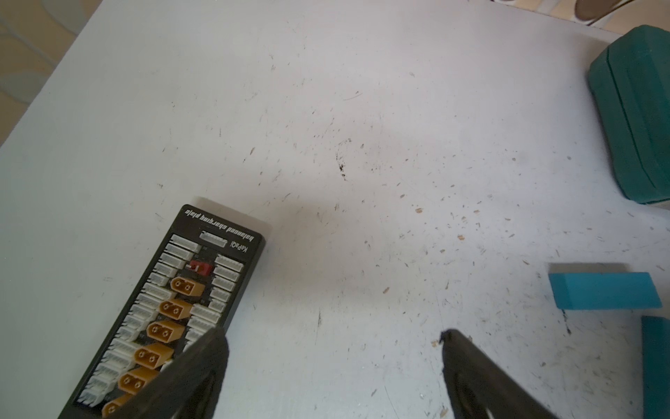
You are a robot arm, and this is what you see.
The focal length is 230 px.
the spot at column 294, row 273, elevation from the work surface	0.0 centimetres
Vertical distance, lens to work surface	20.9 centimetres
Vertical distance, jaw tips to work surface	10.3 centimetres
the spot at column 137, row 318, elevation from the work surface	1.8 centimetres
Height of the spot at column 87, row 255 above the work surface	0.0 centimetres
